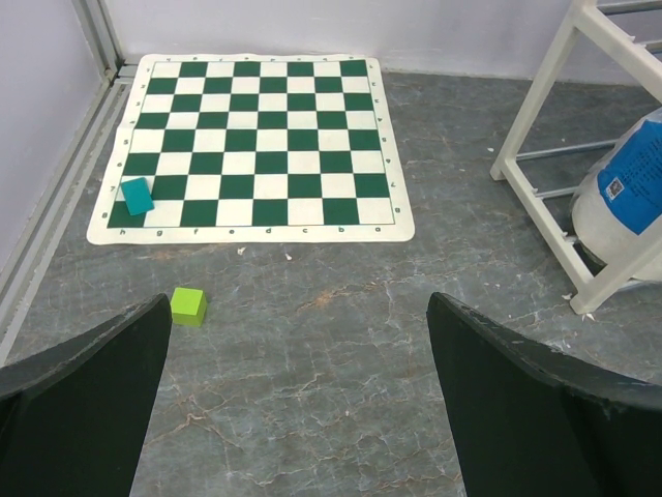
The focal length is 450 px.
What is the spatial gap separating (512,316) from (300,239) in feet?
0.693

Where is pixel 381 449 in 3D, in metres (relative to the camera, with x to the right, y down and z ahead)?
(0.038, 0.153, 0.342)

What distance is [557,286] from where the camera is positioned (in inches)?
17.30

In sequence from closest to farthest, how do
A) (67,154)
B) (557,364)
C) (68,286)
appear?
(557,364)
(68,286)
(67,154)

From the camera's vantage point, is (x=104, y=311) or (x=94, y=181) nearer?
(x=104, y=311)

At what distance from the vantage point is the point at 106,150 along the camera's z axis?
51.0 centimetres

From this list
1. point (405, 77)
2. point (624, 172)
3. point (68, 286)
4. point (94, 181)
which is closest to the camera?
point (624, 172)

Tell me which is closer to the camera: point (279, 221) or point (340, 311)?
point (340, 311)

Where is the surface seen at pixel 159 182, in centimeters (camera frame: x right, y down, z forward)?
(-18.9, -7.2, 48.3)

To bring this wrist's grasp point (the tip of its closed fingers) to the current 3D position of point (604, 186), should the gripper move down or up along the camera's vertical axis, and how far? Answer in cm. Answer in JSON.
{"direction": "up", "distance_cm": 7.1}

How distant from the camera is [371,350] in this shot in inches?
15.26

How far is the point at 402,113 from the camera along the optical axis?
22.74 inches

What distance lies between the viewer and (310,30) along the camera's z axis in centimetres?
62.2

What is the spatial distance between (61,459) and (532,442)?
0.087 meters

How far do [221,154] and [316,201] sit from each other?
12.9cm

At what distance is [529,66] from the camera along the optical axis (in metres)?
0.639

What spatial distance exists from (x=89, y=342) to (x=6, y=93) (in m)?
0.488

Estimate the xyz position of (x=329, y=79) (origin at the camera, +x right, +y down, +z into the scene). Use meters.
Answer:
(-0.003, -0.230, 0.611)

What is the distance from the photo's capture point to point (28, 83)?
0.479 meters

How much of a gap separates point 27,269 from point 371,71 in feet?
1.600

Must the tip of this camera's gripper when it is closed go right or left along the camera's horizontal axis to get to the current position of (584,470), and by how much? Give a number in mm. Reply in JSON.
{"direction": "right", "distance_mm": 49}

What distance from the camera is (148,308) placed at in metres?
0.125

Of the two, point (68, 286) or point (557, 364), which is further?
point (68, 286)

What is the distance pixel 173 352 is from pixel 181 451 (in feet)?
0.267

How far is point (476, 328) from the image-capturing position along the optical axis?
4.42 inches

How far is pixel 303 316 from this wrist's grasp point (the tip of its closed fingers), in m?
0.257

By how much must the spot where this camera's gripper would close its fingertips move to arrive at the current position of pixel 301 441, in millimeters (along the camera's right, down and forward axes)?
(-12, 129, 191)
